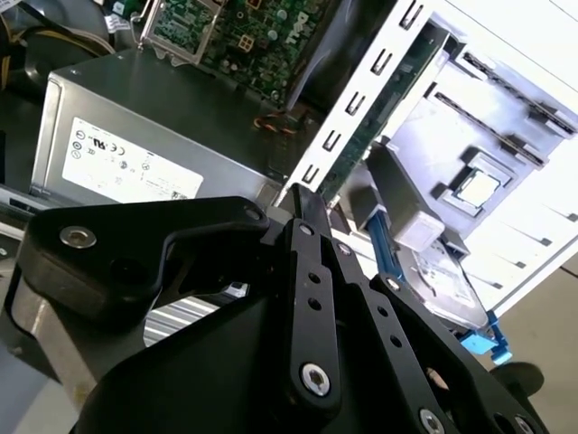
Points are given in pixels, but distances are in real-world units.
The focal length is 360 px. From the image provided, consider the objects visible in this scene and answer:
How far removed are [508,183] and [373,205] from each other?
0.480ft

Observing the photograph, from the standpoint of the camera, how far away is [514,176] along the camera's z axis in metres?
0.365

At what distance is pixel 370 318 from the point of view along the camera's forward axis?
3.41 inches

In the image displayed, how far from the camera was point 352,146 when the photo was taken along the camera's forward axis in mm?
306

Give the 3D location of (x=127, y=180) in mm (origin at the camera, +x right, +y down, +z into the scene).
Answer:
(-98, -22, 219)

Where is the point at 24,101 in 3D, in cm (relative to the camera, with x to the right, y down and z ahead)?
(-24.3, -10.6, 32.6)

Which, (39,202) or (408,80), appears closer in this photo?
(39,202)

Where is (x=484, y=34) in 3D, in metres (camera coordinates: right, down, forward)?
(0.173, -0.160, 0.311)

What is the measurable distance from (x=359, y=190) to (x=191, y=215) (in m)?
0.310

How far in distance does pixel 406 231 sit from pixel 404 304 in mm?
152

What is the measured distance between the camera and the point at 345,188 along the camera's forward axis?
0.387 metres

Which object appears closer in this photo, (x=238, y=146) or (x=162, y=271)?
(x=162, y=271)

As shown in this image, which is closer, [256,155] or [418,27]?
[418,27]

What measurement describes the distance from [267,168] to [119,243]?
15.7 centimetres

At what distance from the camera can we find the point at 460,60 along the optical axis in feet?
0.977

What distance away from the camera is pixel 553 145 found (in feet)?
1.169

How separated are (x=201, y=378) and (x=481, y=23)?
14.31 inches

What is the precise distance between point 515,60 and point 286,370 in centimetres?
37.3

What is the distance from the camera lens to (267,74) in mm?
319

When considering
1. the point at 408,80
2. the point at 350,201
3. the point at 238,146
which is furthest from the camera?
the point at 350,201

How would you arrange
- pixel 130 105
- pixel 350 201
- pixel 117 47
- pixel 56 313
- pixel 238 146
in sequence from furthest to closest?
pixel 350 201 > pixel 117 47 > pixel 238 146 > pixel 130 105 > pixel 56 313

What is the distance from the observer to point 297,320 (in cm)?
7.3

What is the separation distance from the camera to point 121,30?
11.99 inches
